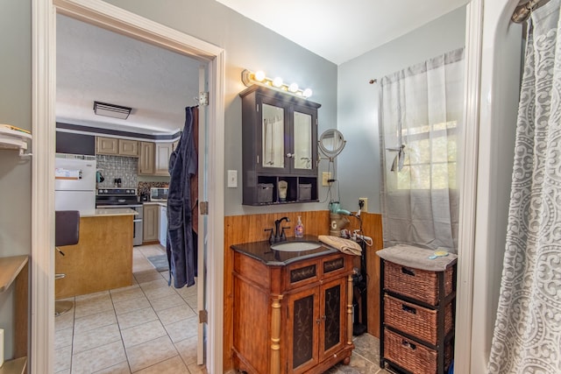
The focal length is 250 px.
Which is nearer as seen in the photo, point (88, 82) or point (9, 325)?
point (9, 325)

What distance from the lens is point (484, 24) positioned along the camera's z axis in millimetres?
1198

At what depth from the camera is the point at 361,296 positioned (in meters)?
2.17

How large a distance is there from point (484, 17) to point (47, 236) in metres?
2.28

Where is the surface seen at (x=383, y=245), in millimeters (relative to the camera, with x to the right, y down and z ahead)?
(839, 478, 2047)

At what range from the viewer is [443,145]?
1718 millimetres

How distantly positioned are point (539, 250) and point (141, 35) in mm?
2077

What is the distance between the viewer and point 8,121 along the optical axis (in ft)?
3.48

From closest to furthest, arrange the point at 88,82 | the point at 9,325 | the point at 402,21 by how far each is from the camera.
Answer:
the point at 9,325 → the point at 402,21 → the point at 88,82

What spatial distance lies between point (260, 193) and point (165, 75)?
1.90 metres

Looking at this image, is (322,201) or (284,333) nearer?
(284,333)

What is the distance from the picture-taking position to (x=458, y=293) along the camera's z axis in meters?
1.35

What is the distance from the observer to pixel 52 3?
113cm

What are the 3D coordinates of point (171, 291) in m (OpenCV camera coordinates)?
(-1.29, 1.23, 2.97)

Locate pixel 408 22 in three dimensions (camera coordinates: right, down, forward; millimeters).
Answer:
(927, -1197, 1826)

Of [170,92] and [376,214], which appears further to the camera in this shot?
[170,92]

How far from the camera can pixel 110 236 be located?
2971 mm

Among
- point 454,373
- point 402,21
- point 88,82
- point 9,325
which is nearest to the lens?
point 9,325

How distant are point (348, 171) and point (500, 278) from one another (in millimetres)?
1329

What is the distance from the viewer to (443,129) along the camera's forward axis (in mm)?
1726

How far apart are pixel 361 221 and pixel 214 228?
129 centimetres

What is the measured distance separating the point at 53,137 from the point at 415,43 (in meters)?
2.36

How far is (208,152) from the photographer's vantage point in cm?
167
